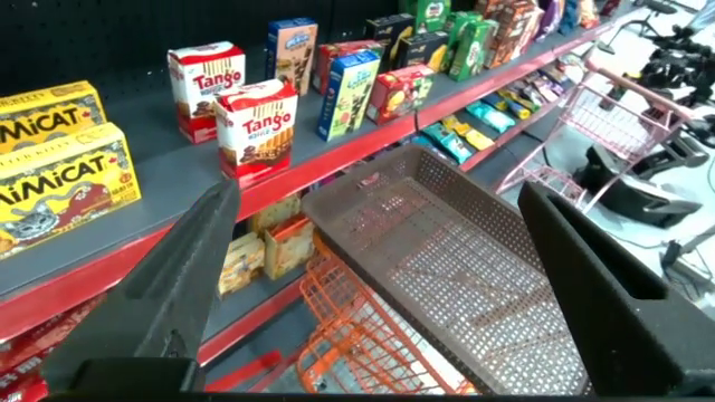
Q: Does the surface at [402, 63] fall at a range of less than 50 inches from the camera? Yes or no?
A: yes
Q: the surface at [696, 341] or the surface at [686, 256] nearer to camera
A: It looks like the surface at [696, 341] is nearer.
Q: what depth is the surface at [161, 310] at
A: I'd estimate 2.9 inches.
